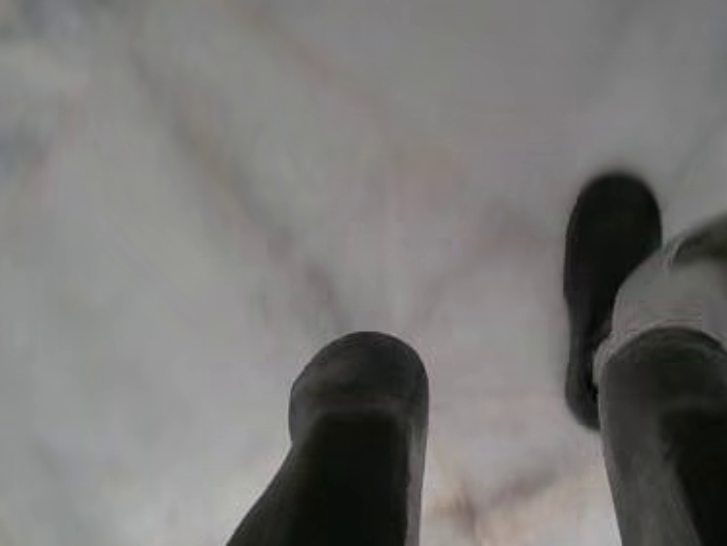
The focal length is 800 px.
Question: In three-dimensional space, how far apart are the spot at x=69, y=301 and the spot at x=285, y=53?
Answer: 25.0 centimeters

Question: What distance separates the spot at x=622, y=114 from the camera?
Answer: 54.2 centimeters

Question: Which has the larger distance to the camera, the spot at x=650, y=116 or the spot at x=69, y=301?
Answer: the spot at x=69, y=301

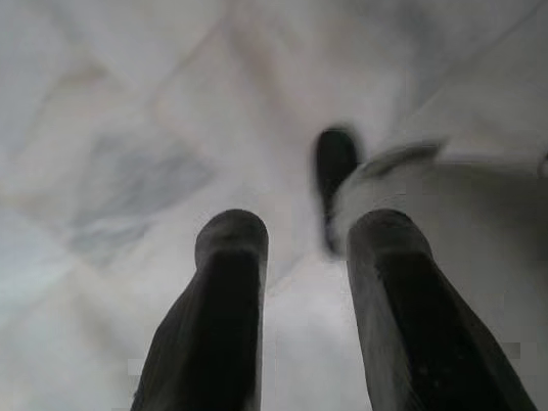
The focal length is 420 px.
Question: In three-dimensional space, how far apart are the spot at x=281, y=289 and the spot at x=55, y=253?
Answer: 33.7 centimeters

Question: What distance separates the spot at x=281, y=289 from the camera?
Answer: 60.5 centimeters

